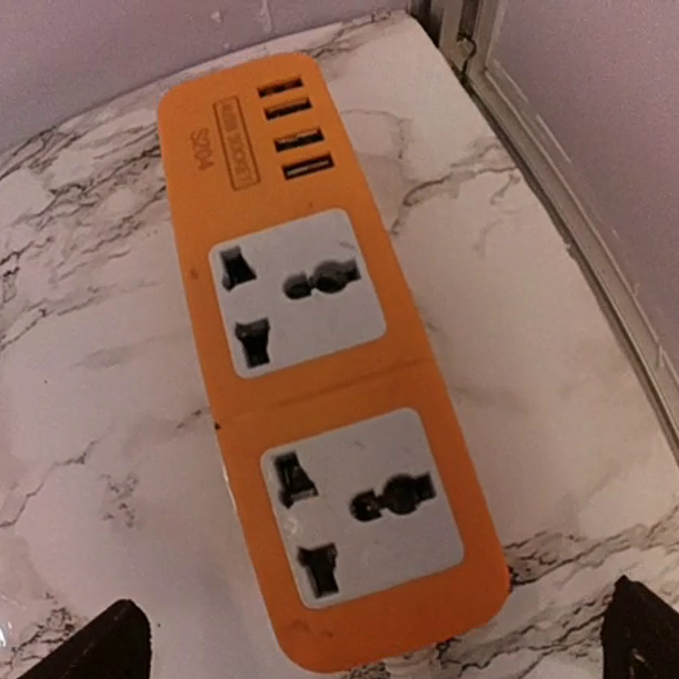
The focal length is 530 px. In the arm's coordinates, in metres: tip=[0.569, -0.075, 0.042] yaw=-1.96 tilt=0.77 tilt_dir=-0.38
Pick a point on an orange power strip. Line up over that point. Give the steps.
Orange power strip: pixel (374, 550)
Spot straight below the gripper: (370, 633)
Error right in the image ~ 0.001 m
Error up in the image ~ 0.017 m
Image right, in the arm's axes = (cos(yaw), sin(yaw)) = (cos(-1.96), sin(-1.96)) = (-0.379, -0.925)
Image up, in the arm's axes = (-sin(yaw), cos(yaw)) = (0.925, -0.379)
Move = error right * image right + error up * image up = 0.001 * (-0.379, -0.925) + 0.017 * (0.925, -0.379) = (0.015, -0.007) m
New position = tip + move = (0.569, -0.075) + (0.015, -0.007) = (0.584, -0.082) m
Distance to move = sqrt(0.015**2 + (-0.007)**2) = 0.017 m
Already lined up (within 0.02 m)? 0.017 < 0.02, so yes
